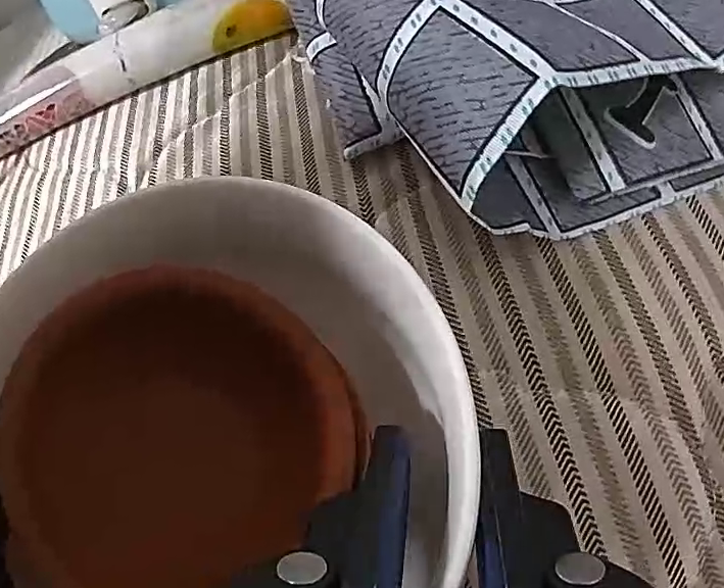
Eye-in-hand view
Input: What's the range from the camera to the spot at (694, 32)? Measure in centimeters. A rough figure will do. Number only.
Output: 17
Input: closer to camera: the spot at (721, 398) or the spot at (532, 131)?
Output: spot at (721, 398)
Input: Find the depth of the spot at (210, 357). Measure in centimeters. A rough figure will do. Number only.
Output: 13
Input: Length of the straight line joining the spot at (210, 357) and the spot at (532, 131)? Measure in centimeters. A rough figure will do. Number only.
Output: 11
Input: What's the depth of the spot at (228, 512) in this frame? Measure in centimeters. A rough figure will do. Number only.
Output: 12
